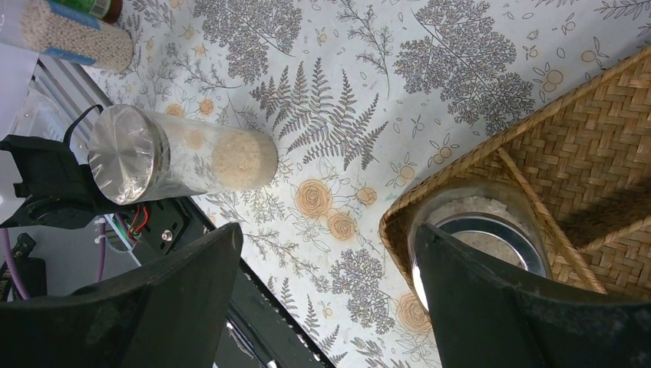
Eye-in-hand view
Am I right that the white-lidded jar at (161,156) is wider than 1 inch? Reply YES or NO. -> YES
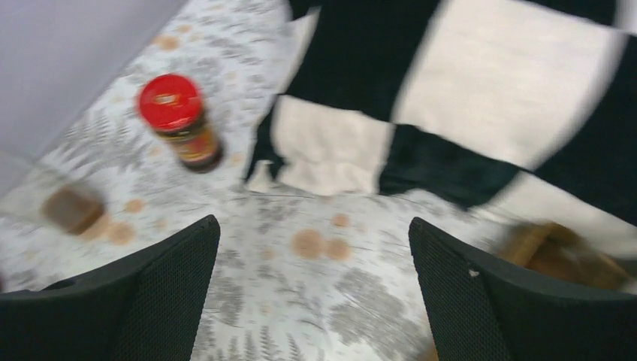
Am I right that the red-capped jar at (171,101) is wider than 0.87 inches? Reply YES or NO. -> YES
